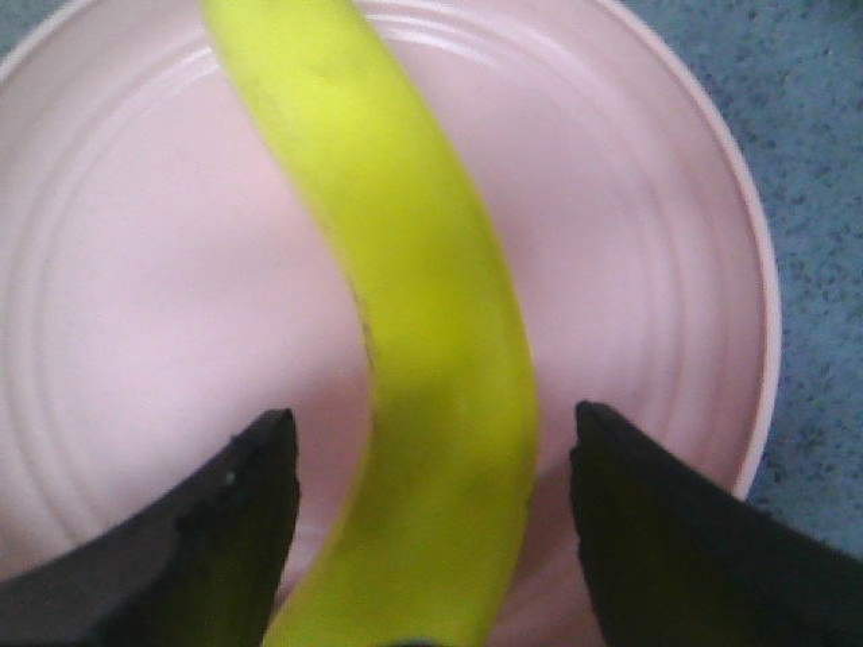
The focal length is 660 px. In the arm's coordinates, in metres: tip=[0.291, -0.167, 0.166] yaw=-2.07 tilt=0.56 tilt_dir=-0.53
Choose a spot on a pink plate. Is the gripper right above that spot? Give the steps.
Pink plate: pixel (175, 303)
Spot straight below the gripper: (423, 475)
Error right in the picture ≈ -0.064 m
Error up in the picture ≈ 0.039 m
Picture right, in the arm's axes = (cos(yaw), sin(yaw)) = (cos(-2.07), sin(-2.07)) = (-0.479, -0.878)
Picture up, in the arm's axes = (-sin(yaw), cos(yaw)) = (0.878, -0.479)
Move = error right * picture right + error up * picture up = -0.064 * (-0.479, -0.878) + 0.039 * (0.878, -0.479) = (0.065, 0.038) m
Target = tip + move = (0.291, -0.167) + (0.065, 0.038) = (0.356, -0.129) m
Length of the move = sqrt(0.065^2 + 0.038^2) = 0.075 m
Lined up (within 0.02 m)? 0.075 >= 0.02, so no
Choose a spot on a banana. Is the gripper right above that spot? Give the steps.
Banana: pixel (414, 565)
Spot straight below the gripper: (423, 475)
Error right in the picture ≈ -0.002 m
Error up in the picture ≈ -0.018 m
Picture right, in the arm's axes = (cos(yaw), sin(yaw)) = (cos(-2.07), sin(-2.07)) = (-0.479, -0.878)
Picture up, in the arm's axes = (-sin(yaw), cos(yaw)) = (0.878, -0.479)
Move = error right * picture right + error up * picture up = -0.002 * (-0.479, -0.878) + (-0.018) * (0.878, -0.479) = (-0.015, 0.010) m
Target = tip + move = (0.291, -0.167) + (-0.015, 0.010) = (0.276, -0.157) m
Length of the move = sqrt((-0.015)^2 + 0.010^2) = 0.018 m
Lined up (within 0.02 m)? 0.018 < 0.02, so yes
